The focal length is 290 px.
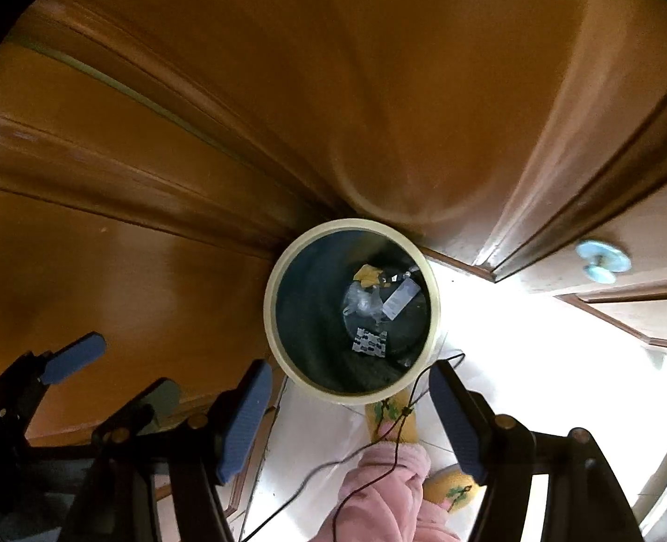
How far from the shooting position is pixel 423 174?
0.167 meters

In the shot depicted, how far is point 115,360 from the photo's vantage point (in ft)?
0.697

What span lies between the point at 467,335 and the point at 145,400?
523mm

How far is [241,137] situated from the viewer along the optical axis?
22.1cm

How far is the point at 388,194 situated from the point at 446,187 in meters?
0.077

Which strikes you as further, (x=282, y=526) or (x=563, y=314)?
(x=282, y=526)

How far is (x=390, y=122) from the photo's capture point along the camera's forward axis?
0.403 ft

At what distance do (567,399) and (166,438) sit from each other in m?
0.652

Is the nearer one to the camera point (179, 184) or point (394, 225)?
point (179, 184)

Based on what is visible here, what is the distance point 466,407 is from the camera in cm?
7.5

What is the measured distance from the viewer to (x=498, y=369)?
45.9 cm

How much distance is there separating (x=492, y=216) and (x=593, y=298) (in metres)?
0.258

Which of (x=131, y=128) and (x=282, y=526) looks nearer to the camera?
(x=131, y=128)

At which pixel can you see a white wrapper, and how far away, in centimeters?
(399, 300), 51.8 centimeters

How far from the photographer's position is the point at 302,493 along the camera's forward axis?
567 mm

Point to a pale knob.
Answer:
[601,259]

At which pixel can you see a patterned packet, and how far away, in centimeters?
(370,342), 54.0 centimeters

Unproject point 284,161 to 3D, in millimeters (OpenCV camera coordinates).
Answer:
(-49, -107, 264)

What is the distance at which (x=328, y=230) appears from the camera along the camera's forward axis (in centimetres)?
36.9

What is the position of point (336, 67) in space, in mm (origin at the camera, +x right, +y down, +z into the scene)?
(0, -81, 93)

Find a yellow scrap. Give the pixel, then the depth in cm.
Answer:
(367, 273), 53.0 cm
